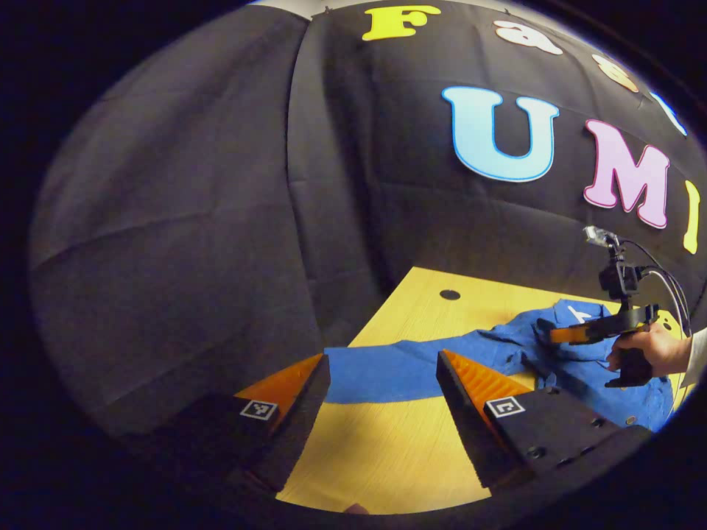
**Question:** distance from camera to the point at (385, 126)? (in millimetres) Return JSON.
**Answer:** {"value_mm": 573}

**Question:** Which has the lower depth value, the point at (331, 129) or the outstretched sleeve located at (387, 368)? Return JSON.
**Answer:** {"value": "outstretched sleeve located at (387, 368)"}

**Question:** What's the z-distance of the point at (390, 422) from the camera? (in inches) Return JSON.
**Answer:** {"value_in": 9.6}

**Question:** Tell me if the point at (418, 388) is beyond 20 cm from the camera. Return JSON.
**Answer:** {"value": true}

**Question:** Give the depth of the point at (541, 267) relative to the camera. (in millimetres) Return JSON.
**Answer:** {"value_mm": 537}

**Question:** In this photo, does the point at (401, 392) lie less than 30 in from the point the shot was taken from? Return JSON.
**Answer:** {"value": true}

